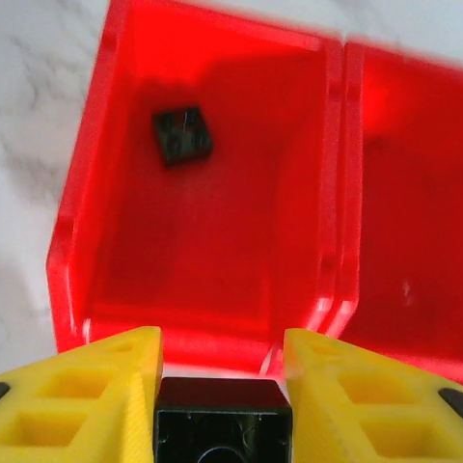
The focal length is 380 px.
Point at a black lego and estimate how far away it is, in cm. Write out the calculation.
Location: (221, 422)
Edges: (154, 420), (291, 420)
Apparent size = 291 - 154 = 137 px
True size ≈ 2.9 cm
Distance from the camera = focal length * true size / apparent size = 380 * 2.9 / 137 = 8.0 cm
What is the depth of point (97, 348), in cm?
7.9
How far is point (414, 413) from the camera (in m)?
0.06
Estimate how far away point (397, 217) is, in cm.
26.8
